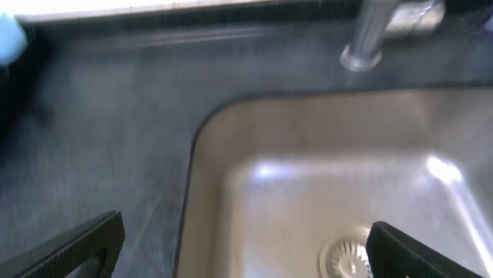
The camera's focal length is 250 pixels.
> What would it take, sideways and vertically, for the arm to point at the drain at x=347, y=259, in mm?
right 148 and down 252
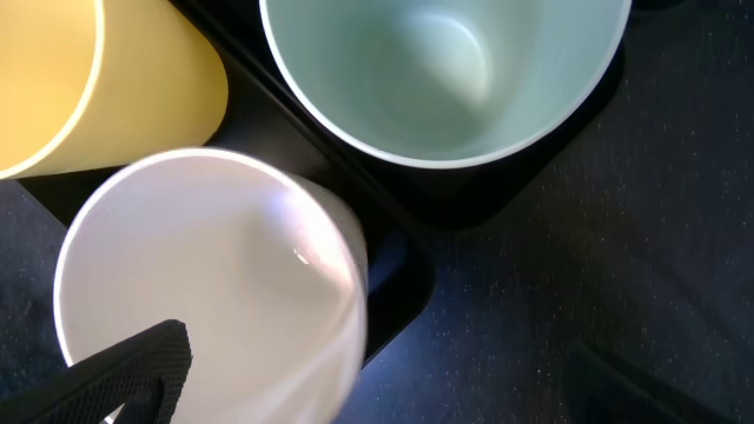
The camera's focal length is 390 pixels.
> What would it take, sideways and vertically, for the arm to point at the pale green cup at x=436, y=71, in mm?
right 22 and up 55
